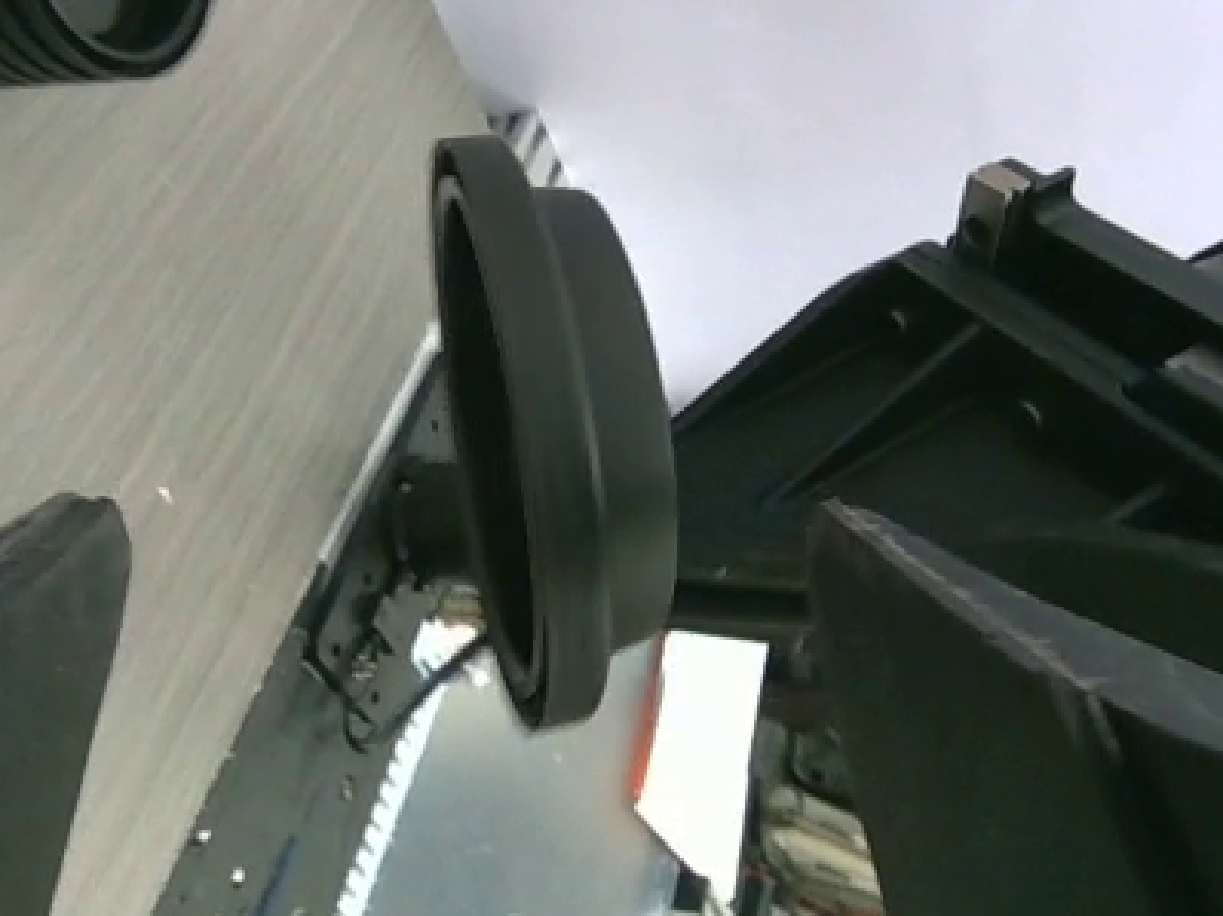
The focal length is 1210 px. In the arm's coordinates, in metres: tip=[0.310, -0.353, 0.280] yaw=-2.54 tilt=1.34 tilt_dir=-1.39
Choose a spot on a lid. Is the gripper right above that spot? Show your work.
Lid: pixel (556, 427)
Going straight down, the gripper lands at: (463, 512)
Error right in the image ≈ -0.001 m
Error up in the image ≈ 0.009 m
Image right, in the arm's axes = (cos(yaw), sin(yaw)) = (cos(-2.54), sin(-2.54)) = (-0.824, -0.566)
Image up, in the arm's axes = (-sin(yaw), cos(yaw)) = (0.566, -0.824)
Move = error right · image right + error up · image up = -0.001 · (-0.824, -0.566) + 0.009 · (0.566, -0.824) = (0.006, -0.007) m
Goal = tip + move = (0.310, -0.353) + (0.006, -0.007) = (0.316, -0.360) m
Length of the move = √(0.006² + (-0.007)²) = 0.009 m
Lined up (within 0.02 m)? 0.009 < 0.02, so yes
